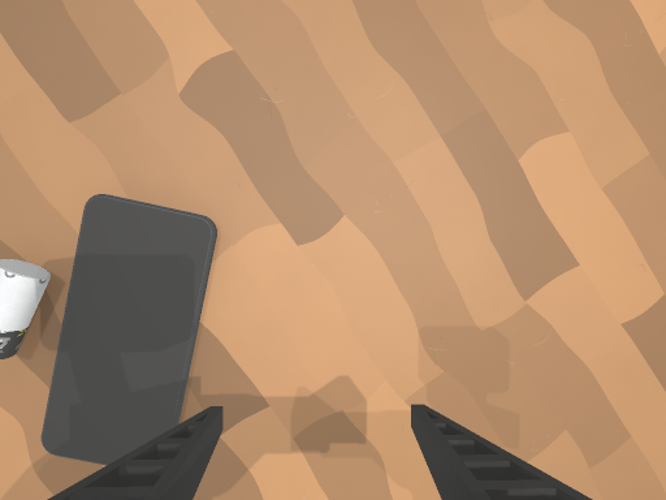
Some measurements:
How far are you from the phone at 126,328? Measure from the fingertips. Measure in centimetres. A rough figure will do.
14 centimetres, roughly.

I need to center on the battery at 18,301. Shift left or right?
Confirmed: left.

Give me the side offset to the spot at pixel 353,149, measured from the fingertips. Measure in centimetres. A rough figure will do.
Close to 2 centimetres to the right.

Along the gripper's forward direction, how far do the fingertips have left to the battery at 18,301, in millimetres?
Roughly 76 millimetres.

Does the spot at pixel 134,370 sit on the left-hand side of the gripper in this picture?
Yep.

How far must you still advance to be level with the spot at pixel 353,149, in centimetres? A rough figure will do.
Roughly 9 centimetres ahead of the tips.

